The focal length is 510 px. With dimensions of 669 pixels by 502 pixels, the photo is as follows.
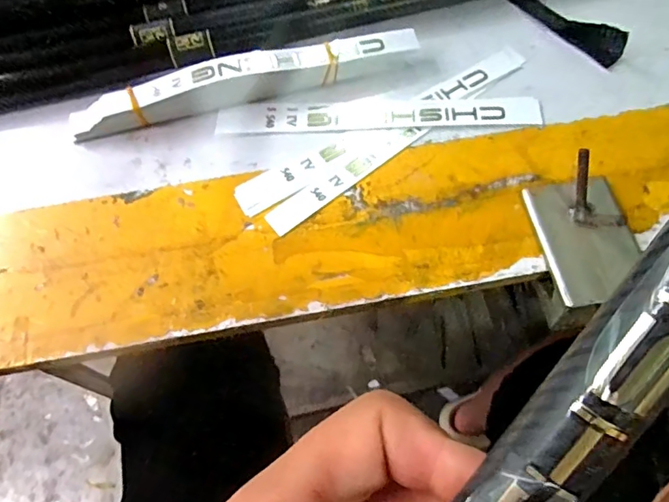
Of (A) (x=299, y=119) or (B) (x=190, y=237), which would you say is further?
(A) (x=299, y=119)

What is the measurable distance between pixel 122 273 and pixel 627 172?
0.336 m

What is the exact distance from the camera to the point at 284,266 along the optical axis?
32.2 cm

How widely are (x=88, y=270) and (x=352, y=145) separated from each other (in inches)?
7.61

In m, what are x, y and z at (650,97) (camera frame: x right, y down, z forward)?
(0.224, -0.108, 0.363)

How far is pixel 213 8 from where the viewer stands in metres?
0.401

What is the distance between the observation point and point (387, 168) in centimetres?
35.0

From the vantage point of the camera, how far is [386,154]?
0.355 meters

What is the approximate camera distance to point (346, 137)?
1.188 ft

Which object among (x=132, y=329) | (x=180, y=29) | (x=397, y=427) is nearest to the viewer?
(x=397, y=427)

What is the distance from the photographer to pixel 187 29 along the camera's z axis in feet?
1.288

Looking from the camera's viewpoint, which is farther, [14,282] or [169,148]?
[169,148]

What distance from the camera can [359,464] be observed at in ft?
0.392

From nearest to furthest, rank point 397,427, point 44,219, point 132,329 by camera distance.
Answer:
point 397,427, point 132,329, point 44,219

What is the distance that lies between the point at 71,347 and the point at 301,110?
221mm

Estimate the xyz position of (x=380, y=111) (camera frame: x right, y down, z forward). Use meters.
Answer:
(0.034, -0.100, 0.373)

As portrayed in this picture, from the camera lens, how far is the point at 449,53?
0.399 m

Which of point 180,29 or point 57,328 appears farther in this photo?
point 180,29

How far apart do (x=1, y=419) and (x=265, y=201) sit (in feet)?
3.162

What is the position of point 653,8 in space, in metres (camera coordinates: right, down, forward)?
(0.248, -0.188, 0.403)

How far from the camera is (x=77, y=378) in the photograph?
1.808 ft

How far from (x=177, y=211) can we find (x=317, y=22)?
0.184 m

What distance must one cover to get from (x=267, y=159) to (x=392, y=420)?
0.265 metres
